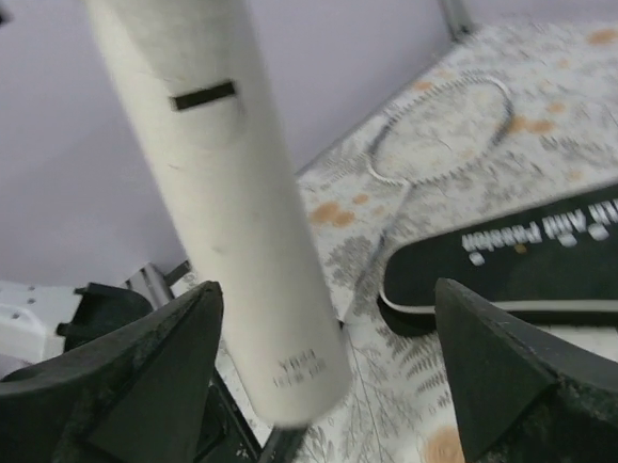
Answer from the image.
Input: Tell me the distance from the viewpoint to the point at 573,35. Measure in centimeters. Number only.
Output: 64.4
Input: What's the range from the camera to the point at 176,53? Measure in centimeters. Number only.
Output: 17.4
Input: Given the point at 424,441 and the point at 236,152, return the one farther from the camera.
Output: point at 424,441
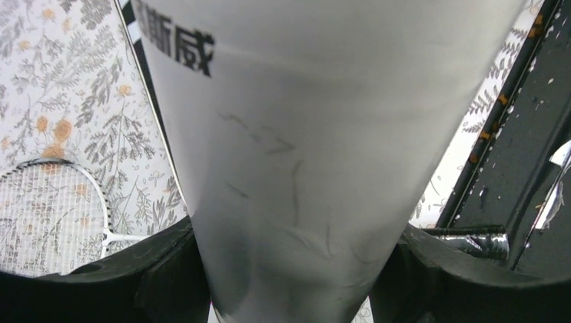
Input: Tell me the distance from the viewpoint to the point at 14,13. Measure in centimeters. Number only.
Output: 51.5
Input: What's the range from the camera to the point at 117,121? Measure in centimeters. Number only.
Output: 42.9
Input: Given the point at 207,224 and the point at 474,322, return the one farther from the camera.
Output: point at 207,224
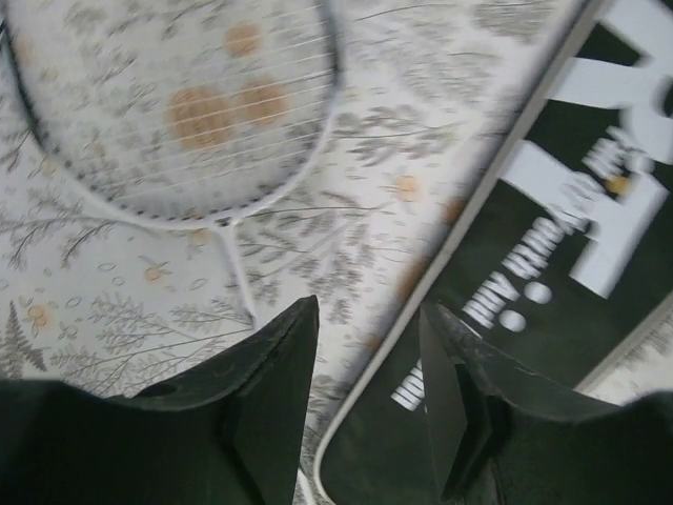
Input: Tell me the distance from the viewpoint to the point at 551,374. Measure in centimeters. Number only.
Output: 28.8
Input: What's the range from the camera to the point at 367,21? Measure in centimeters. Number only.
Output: 28.2
